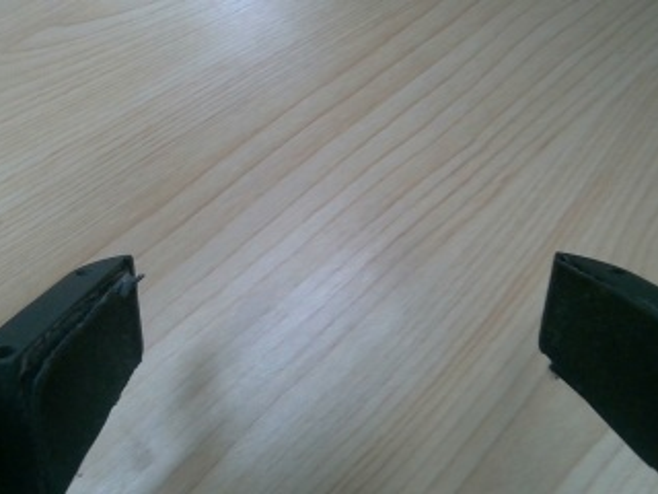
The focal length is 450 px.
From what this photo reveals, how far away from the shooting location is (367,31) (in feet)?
0.630

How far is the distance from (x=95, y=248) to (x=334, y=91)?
0.106m

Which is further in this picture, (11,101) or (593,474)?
(11,101)

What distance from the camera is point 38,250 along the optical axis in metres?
0.141

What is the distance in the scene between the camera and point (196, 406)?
12.5 centimetres

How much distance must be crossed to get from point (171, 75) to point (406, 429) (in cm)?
15.6

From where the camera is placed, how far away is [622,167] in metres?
0.169

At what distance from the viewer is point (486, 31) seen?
0.642 ft

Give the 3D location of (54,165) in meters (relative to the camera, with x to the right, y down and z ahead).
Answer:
(-0.100, -0.030, 0.155)

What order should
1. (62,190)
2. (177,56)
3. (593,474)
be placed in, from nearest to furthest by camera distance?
(593,474) < (62,190) < (177,56)

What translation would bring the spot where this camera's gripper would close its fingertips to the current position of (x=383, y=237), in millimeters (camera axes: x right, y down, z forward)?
(18, -11, 38)

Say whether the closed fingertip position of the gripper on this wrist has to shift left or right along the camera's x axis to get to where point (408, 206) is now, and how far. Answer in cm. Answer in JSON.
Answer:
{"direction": "right", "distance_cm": 2.7}

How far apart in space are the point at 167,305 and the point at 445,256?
3.58 inches

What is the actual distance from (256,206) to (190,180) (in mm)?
26

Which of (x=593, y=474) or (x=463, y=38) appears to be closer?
(x=593, y=474)

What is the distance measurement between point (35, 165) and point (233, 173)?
2.87 inches

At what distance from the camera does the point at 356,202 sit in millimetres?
156

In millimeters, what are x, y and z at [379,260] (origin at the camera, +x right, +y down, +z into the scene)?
(16, 4, 148)

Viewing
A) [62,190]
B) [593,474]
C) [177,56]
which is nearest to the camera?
[593,474]

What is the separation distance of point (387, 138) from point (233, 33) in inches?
3.24

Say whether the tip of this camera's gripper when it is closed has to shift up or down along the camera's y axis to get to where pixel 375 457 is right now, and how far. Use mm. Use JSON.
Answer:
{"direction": "down", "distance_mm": 50}

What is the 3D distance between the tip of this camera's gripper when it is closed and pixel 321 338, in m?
0.030

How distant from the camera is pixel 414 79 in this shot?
0.597 ft

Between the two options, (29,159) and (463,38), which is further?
(463,38)

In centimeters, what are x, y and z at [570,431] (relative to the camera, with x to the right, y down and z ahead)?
(6.7, 5.1, 13.0)

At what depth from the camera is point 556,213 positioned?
160mm

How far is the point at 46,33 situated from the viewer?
0.595 ft
